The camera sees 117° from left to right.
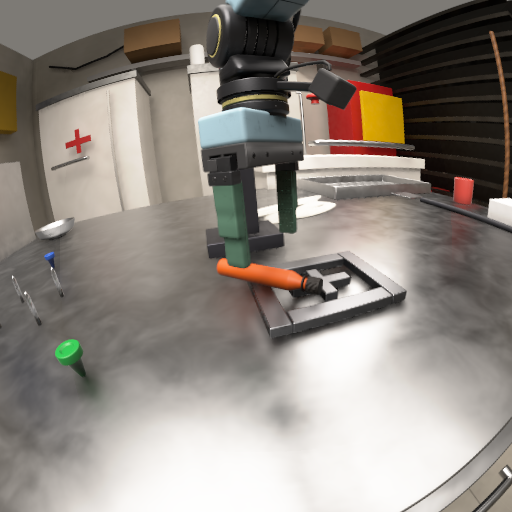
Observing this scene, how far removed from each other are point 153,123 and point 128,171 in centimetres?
93.3

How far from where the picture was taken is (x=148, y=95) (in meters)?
2.014

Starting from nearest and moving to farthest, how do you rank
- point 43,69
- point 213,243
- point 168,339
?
point 168,339, point 213,243, point 43,69

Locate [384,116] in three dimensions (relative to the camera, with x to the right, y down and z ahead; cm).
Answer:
(126.5, -137.3, 197.0)

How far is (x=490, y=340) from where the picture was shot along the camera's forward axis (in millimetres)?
154

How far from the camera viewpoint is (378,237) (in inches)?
16.90

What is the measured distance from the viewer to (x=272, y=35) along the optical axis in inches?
6.23

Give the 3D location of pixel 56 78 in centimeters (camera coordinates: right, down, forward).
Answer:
(-235.6, -209.6, 173.4)

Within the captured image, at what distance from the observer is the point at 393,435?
0.111 metres

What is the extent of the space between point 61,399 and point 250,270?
239 mm

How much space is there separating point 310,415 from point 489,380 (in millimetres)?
152

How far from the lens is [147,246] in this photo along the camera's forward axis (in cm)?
50.4

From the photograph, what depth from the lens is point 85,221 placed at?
97.0 centimetres

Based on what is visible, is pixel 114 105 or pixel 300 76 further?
pixel 300 76

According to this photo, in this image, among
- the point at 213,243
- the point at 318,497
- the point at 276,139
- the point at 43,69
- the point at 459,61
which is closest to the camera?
the point at 318,497

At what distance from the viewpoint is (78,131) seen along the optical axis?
1427 mm

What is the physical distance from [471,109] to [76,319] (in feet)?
9.830

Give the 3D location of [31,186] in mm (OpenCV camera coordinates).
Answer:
(-2592, -802, 1982)

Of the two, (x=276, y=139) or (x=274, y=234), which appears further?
(x=274, y=234)

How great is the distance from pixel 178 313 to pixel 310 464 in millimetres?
207

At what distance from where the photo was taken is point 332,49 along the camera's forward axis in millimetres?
2038

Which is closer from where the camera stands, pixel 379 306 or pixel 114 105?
pixel 379 306

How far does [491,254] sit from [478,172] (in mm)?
2317
